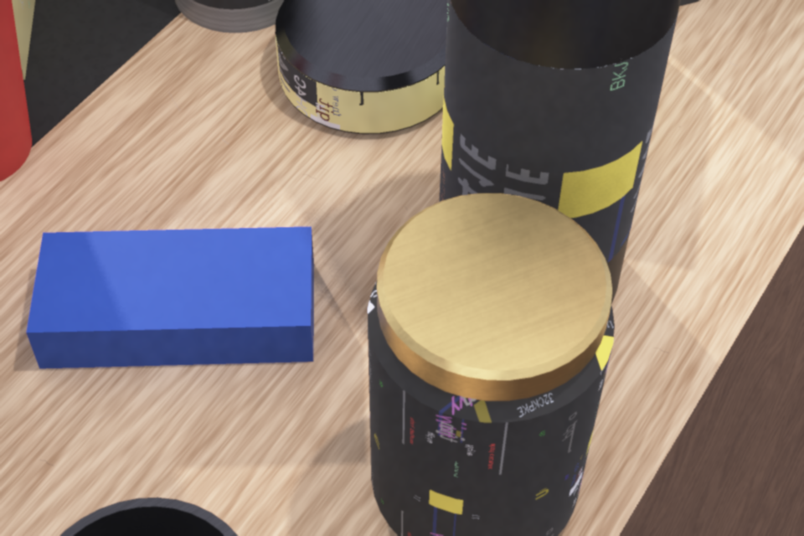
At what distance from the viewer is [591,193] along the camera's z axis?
47.2 centimetres

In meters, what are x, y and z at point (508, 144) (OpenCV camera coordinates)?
(0.036, -0.042, 0.454)

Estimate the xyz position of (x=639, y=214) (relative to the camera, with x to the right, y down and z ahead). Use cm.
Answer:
(10.2, -2.3, 58.2)

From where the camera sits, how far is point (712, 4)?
0.67 metres

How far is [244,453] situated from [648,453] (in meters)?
0.15

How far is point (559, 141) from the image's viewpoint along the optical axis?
0.45 meters

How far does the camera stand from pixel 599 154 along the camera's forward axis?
1.495 feet

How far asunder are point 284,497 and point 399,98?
0.19m

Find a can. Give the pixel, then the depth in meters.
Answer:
(363, 61), 0.589 meters

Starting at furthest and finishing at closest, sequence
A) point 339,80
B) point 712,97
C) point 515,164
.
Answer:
point 712,97 → point 339,80 → point 515,164

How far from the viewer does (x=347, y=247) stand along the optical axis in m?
0.57

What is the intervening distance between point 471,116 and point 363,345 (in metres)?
0.12

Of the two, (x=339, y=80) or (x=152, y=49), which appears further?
(x=152, y=49)

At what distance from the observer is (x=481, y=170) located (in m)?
0.47

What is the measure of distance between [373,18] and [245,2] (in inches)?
2.73

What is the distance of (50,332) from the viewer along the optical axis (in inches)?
20.14

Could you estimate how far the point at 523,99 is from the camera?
43.5 cm

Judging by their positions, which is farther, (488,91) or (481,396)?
(488,91)
